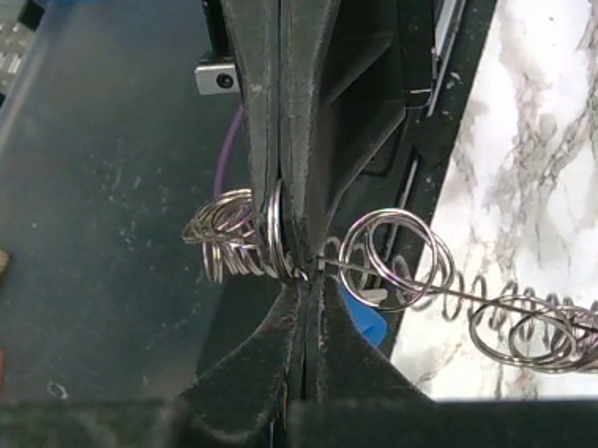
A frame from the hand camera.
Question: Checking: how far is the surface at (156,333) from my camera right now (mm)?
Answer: 539 mm.

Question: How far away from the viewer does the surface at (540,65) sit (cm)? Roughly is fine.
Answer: 45 cm.

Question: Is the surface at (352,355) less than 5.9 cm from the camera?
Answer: Nope.

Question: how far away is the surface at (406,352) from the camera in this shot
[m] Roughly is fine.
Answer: 0.44 m.

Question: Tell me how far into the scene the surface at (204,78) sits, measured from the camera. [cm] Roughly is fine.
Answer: 21 cm.

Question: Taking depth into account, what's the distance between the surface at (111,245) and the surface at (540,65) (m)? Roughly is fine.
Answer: 0.41 m.

